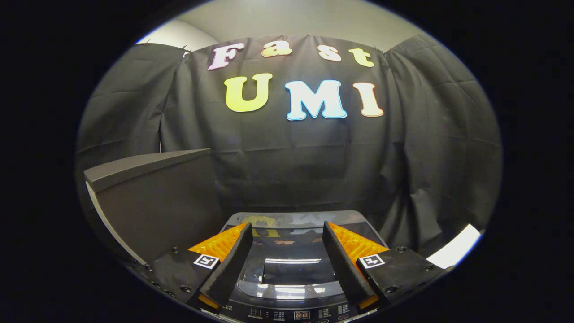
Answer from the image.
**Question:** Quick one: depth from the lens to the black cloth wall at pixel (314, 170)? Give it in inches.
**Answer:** 33.5

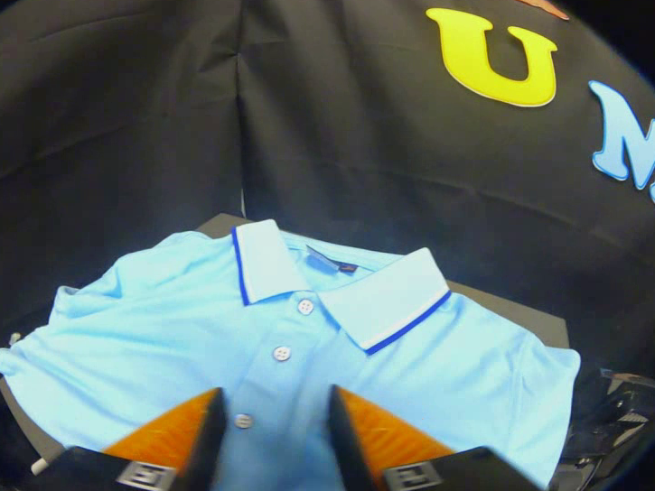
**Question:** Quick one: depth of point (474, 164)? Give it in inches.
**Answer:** 24.1

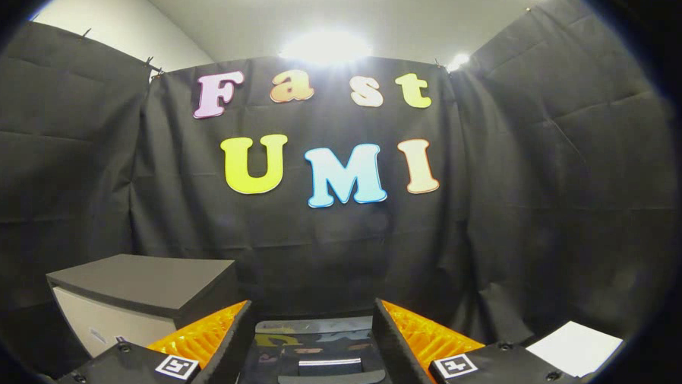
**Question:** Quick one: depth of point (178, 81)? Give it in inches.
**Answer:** 41.6

